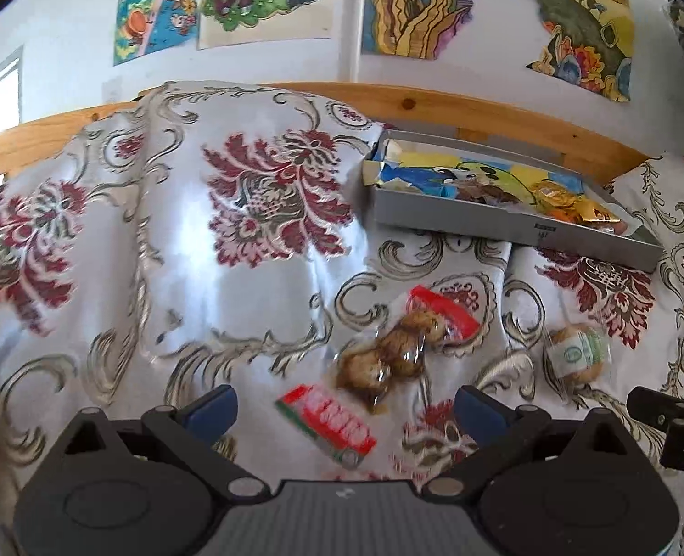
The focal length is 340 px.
> Which is farther from the spot the photo was taken from, point (621, 165) or point (343, 363)?
point (621, 165)
> What is the depth separation between point (245, 234) and point (105, 78), the farther of the two?
roughly 28 cm
> Need to know if point (232, 176) is further from the camera than point (464, 74).
no
> In this picture, how far from the camera is point (111, 189)?
roughly 26 cm
> How much distance lies between point (343, 363) and point (111, 189), point to point?
roughly 26 cm
> What is the true 3D distance from point (245, 234) to point (105, 78)?
roughly 70 cm
> Measure the straight-line distance from point (621, 165) to point (464, 74).
roughly 32 cm
